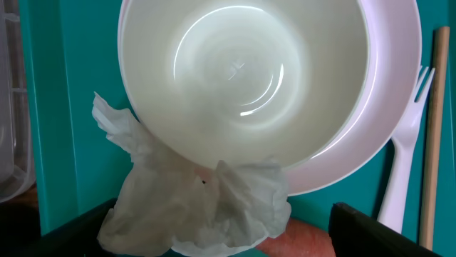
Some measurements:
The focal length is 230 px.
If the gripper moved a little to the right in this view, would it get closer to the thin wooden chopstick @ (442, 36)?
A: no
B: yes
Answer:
B: yes
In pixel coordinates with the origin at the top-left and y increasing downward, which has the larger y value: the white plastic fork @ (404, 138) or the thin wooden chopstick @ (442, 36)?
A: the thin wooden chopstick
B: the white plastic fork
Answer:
B: the white plastic fork
